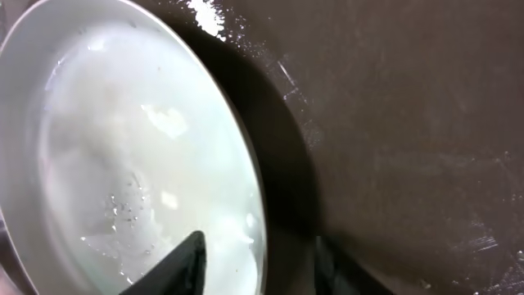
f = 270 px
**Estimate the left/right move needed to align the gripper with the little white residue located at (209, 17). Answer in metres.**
Left: 0.021 m.

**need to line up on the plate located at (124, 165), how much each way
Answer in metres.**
Left: 0.070 m; up: 0.006 m.

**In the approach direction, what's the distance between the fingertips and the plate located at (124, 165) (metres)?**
About 0.047 m.

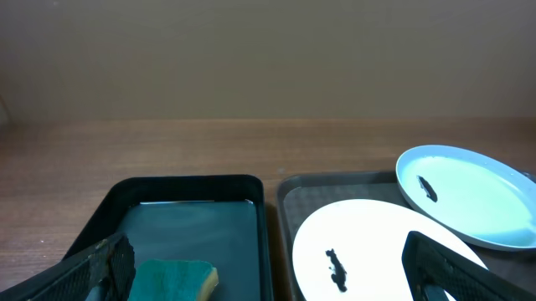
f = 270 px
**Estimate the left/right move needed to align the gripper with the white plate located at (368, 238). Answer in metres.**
Right: 0.115 m.

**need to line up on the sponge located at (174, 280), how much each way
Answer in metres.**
Left: 0.080 m; down: 0.130 m.

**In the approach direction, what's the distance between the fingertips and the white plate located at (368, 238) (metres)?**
About 0.165 m.

